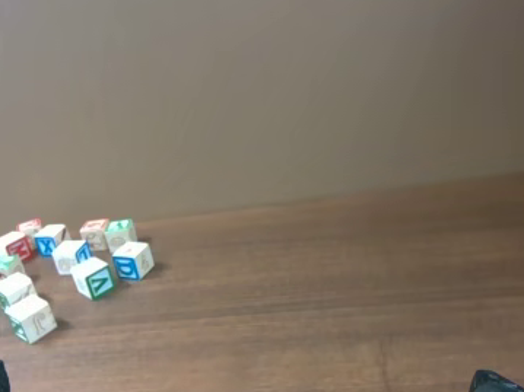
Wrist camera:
Tell me the width of the plain cube at (x=29, y=315) in the real world.
3.8 cm

Compare the red-edged pale cube at (x=13, y=244) with the plain cube at (x=29, y=315): which one is closer to the camera?
The plain cube, I think.

